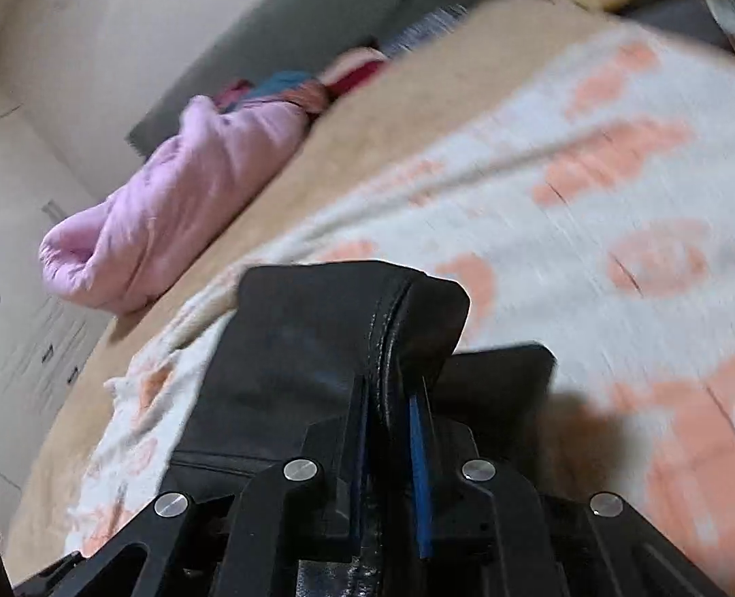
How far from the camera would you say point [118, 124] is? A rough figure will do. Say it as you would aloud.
two hundred fourteen centimetres

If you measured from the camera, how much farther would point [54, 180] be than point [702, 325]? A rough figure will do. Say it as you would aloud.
two hundred nine centimetres

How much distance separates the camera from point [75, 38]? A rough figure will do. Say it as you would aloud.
one hundred seventy-six centimetres

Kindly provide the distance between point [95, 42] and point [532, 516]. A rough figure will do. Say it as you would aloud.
two hundred ninety-one centimetres

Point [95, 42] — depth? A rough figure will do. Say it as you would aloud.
one hundred seventy-nine centimetres

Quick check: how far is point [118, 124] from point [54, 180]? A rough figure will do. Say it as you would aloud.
sixty-nine centimetres

